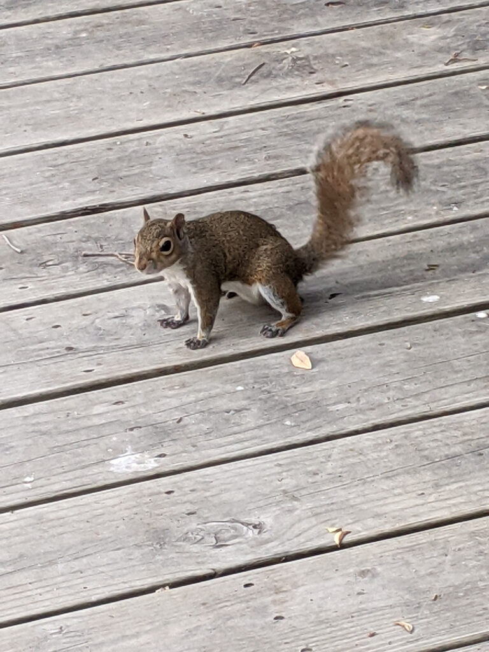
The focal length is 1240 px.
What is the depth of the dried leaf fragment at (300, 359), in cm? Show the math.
Edge pixels: (290, 360), (311, 360)
True size ≈ 3.7 cm
Size in pixels = 311 − 290 = 21 px
Depth = focal length × true size / size in pixels = 1240 × 3.7 / 21 = 218.5 cm
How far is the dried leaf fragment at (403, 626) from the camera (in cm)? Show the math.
Edge pixels: (395, 621), (413, 631)
True size ≈ 3.0 cm
Size in pixels = √((413 − 395)² + (631 − 621)²) = 21 px
Depth = focal length × true size / size in pixels = 1240 × 3.0 / 21 = 177.1 cm
